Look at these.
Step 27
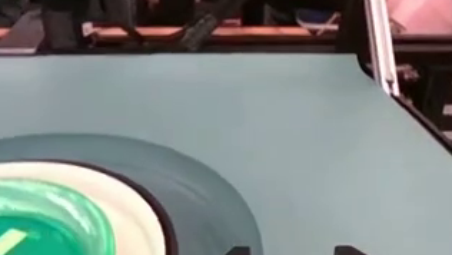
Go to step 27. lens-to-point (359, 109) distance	48.4 cm
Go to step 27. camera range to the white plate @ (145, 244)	24.1 cm
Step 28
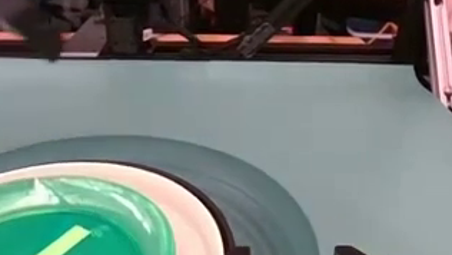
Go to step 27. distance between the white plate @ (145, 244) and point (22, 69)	37.8 cm
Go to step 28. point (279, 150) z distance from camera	40.9 cm
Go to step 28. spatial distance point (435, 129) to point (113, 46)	38.9 cm
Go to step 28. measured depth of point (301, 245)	24.2 cm
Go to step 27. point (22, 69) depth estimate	54.4 cm
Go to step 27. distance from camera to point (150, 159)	31.4 cm
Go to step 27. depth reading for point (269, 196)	34.0 cm
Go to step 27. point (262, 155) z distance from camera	39.4 cm
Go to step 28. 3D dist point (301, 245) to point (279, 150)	17.3 cm
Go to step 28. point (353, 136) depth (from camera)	43.9 cm
